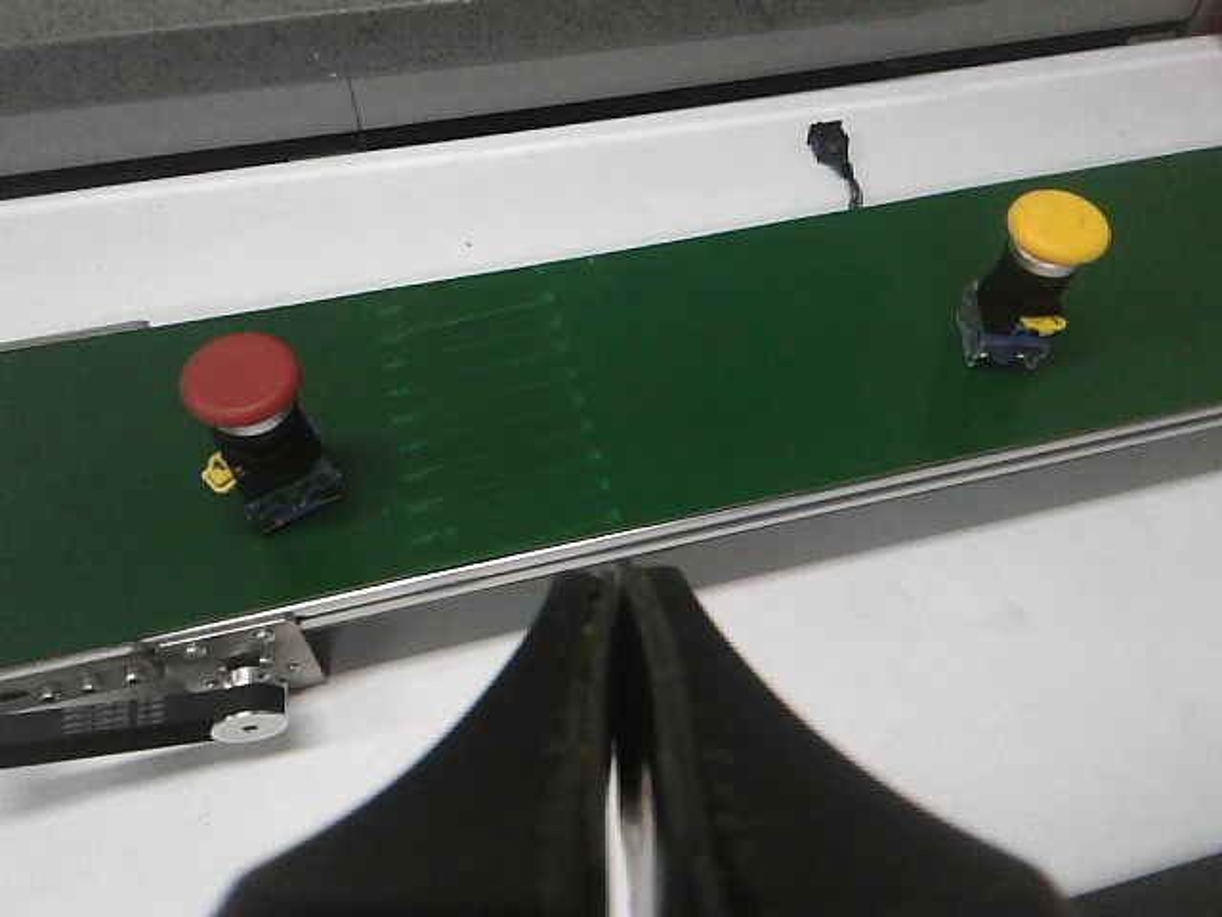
Distance to the camera of the red button, compared with the small black connector: closer.
If the robot picked up the red button, it would carry it to the small black connector by moving it to the right in the frame.
Looking at the image, the red button is positioned relative to the small black connector in this vertical direction: down.
